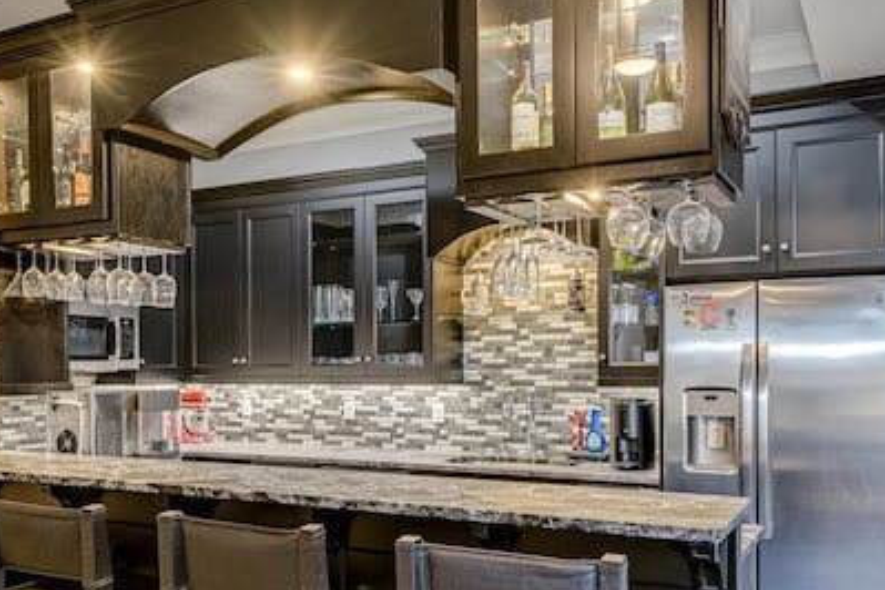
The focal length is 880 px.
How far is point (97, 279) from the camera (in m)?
3.344
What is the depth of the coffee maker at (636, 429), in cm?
433.2
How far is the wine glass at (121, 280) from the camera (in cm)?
334.2
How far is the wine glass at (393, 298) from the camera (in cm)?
506.2
